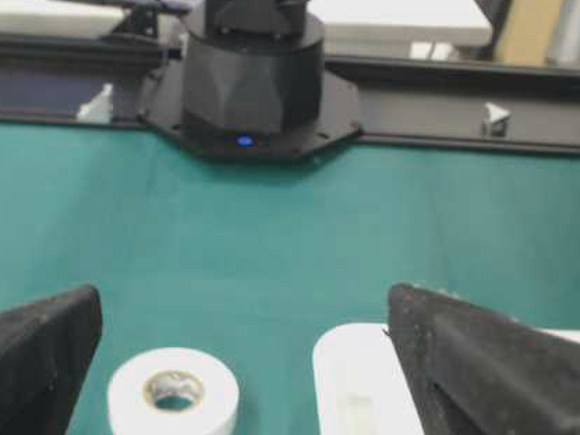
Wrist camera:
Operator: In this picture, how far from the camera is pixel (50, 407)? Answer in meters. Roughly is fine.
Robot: around 0.13 m
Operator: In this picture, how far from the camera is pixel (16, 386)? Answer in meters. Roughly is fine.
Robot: around 0.11 m
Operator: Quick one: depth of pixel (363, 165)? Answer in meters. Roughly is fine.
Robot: around 0.78 m
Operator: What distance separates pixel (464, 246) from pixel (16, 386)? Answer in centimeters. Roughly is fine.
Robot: around 60 cm
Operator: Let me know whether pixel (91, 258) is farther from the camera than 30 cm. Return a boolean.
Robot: true
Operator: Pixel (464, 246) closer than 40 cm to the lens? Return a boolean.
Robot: false
